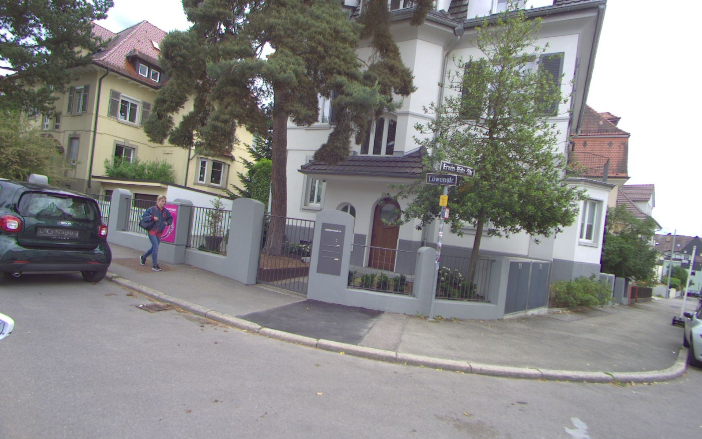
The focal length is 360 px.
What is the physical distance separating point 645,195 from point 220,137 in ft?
179

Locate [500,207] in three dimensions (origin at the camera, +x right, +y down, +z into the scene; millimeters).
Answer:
(2945, -423, 7193)

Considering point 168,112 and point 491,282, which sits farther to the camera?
point 168,112

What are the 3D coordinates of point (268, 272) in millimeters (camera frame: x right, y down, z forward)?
(-1912, 945, 8158)

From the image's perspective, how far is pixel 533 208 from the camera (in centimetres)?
749

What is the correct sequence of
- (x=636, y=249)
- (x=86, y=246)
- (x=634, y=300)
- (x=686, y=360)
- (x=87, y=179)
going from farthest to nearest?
(x=634, y=300) → (x=87, y=179) → (x=636, y=249) → (x=686, y=360) → (x=86, y=246)

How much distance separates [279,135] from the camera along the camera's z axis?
1046 centimetres

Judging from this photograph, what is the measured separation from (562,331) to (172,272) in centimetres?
874

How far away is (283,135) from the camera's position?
10.5m

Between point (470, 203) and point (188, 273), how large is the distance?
6219 millimetres

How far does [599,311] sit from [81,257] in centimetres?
1688

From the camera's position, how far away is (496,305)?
797 centimetres

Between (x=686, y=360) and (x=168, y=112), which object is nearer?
(x=686, y=360)

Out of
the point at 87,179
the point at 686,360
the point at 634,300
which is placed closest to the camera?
the point at 686,360

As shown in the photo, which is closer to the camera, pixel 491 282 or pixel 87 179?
pixel 491 282

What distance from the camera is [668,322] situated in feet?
48.4

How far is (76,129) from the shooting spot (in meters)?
24.1

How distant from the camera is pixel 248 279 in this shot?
7.76 metres

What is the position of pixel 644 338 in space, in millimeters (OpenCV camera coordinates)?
(7477, 2693, 9231)

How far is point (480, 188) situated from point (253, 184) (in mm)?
17145

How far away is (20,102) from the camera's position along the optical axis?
18.5 metres

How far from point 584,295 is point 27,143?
82.1 feet

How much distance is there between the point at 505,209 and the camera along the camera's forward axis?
7574 mm
